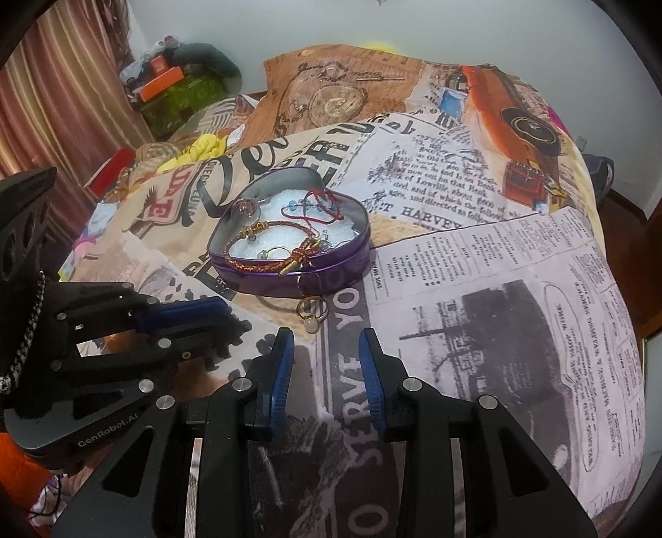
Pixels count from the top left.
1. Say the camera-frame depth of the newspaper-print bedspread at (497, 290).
about 13.4 centimetres
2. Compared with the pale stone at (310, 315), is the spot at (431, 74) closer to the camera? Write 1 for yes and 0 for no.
0
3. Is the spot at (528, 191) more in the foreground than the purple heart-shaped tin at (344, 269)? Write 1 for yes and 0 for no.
0
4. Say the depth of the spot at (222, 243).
about 15.1 centimetres
